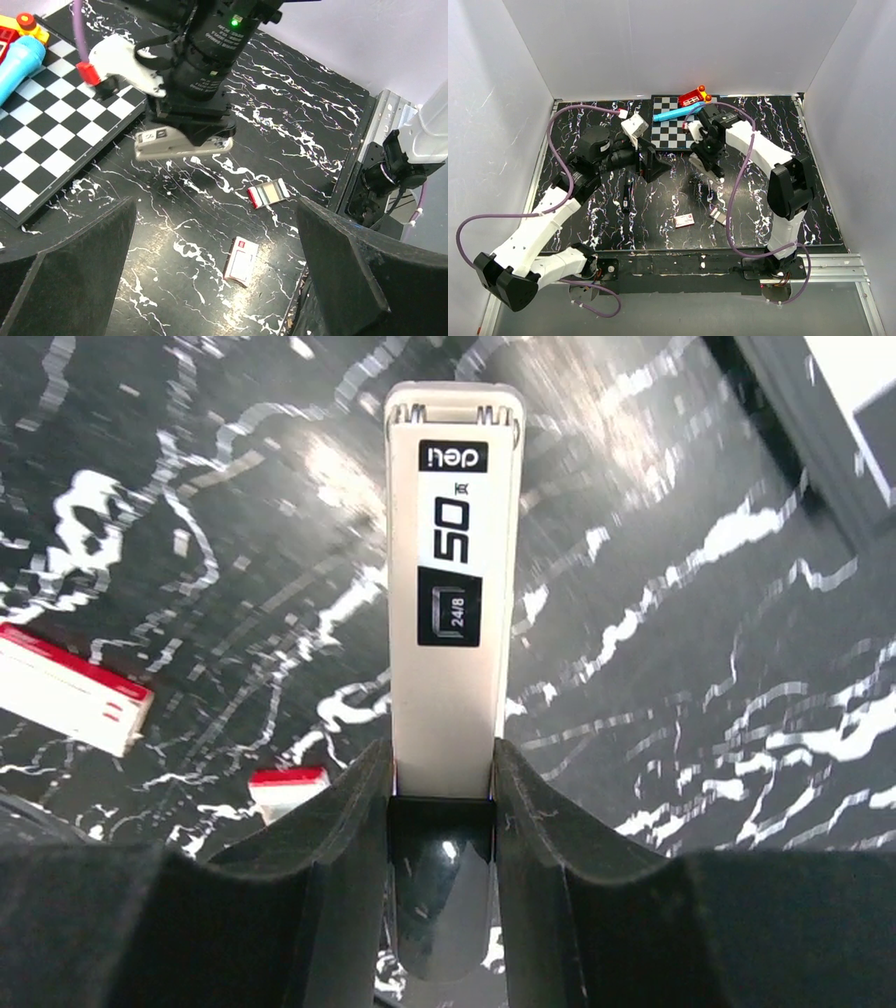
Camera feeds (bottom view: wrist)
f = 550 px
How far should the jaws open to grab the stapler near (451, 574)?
25 mm
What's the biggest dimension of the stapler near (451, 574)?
145 mm
